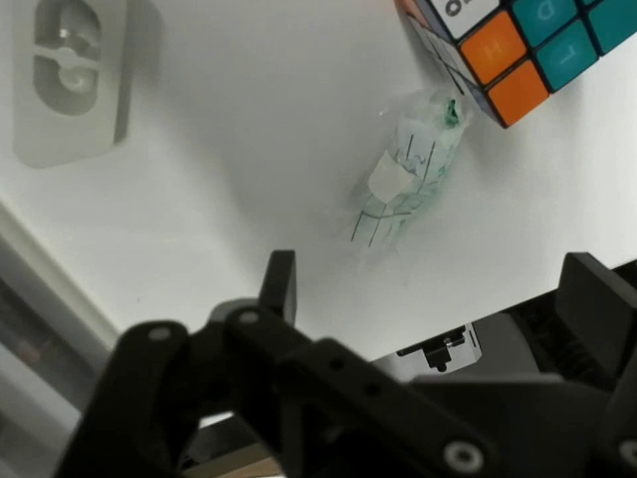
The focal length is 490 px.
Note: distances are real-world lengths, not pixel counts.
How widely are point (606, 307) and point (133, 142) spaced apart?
192mm

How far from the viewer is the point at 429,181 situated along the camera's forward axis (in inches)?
9.71

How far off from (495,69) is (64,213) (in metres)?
0.196

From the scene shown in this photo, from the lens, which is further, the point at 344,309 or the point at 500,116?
the point at 344,309

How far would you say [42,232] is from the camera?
0.235 m

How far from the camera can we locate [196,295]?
0.879ft

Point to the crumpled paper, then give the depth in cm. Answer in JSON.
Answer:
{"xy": [409, 174], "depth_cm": 24.3}

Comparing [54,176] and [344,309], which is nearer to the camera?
[54,176]

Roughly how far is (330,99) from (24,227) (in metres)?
0.153

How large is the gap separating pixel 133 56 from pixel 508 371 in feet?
3.867

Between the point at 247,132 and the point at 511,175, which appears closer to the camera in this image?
the point at 247,132

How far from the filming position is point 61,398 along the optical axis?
0.220m

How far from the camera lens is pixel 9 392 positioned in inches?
7.93

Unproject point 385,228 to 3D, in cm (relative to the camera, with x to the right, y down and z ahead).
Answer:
(3.6, -0.6, 26.0)

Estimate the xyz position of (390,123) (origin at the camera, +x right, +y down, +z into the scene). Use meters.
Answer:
(0.034, -0.054, 0.227)

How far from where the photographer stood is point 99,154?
0.203 meters

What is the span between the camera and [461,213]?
0.260 metres

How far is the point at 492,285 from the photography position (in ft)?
0.962
